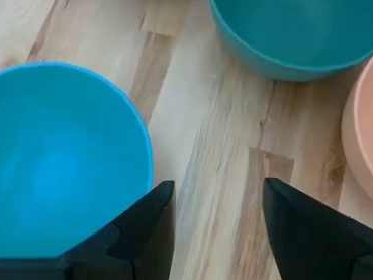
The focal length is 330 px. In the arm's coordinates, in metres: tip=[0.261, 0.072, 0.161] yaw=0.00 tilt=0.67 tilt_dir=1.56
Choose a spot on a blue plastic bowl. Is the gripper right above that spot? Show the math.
Blue plastic bowl: at (32, 159)
Where the gripper would land: (199, 225)
Gap right in the image ≈ -0.137 m
Gap up in the image ≈ 0.052 m
Image right, in the arm's axes = (cos(yaw), sin(yaw)) = (cos(0.00), sin(0.00)) = (1.000, 0.000)
Image up, in the arm's axes = (-sin(yaw), cos(yaw)) = (0.000, 1.000)
Move = gap right * image right + gap up * image up = -0.137 * (1.000, 0.000) + 0.052 * (0.000, 1.000) = (-0.137, 0.052) m
New position = tip + move = (0.261, 0.072) + (-0.137, 0.052) = (0.124, 0.124) m
Distance to move = sqrt((-0.137)^2 + 0.052^2) = 0.147 m
Lined up (within 0.02 m)? 0.147 >= 0.02, so no
